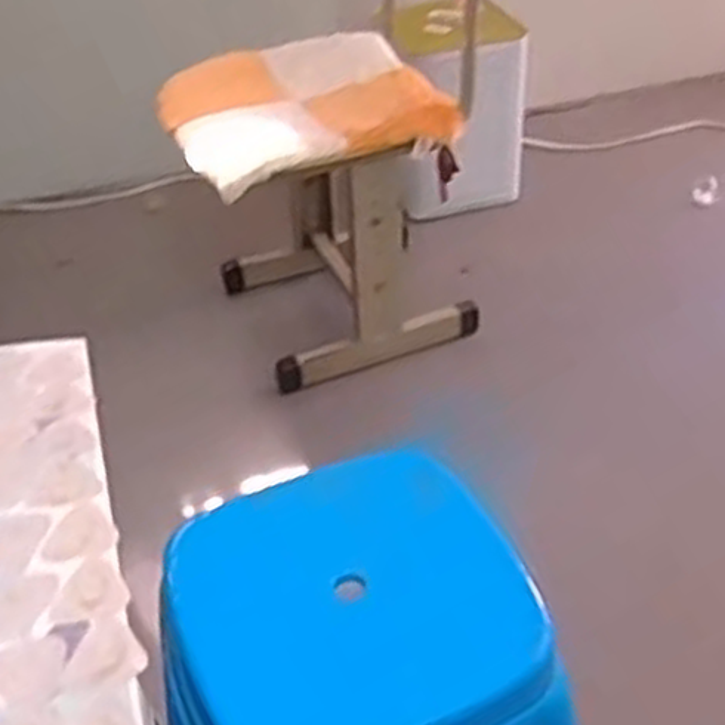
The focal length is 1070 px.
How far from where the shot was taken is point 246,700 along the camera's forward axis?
807 millimetres

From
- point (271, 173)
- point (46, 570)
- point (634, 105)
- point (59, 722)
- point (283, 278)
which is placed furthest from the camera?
point (634, 105)

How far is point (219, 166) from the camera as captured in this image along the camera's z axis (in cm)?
146.3

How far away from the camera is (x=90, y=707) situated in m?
0.76

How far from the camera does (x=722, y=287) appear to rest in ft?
6.77

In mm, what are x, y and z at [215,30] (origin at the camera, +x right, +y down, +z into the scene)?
(-316, -712, 2266)

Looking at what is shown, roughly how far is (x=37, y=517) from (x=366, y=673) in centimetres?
29.9

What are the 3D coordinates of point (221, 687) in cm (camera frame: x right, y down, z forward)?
(-10.5, 24.1, 81.0)

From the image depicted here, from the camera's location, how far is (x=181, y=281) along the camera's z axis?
226.8 centimetres

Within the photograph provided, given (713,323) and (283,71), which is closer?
(283,71)

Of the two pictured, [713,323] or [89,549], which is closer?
[89,549]

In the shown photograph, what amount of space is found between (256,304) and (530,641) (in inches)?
47.48

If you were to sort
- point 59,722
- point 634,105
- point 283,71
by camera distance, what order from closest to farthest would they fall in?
point 59,722 < point 283,71 < point 634,105

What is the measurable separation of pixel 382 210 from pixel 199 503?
1.672ft

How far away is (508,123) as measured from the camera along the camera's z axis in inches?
80.36

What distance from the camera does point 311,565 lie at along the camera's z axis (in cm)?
88.2

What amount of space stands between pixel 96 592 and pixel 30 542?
80 mm

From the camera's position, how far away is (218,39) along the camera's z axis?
89.71 inches

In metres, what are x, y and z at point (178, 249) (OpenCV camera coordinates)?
(-0.391, -0.240, 2.260)

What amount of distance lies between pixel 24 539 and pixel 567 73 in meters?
1.80

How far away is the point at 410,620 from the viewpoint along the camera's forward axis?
85.5 centimetres

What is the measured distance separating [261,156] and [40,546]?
736 mm
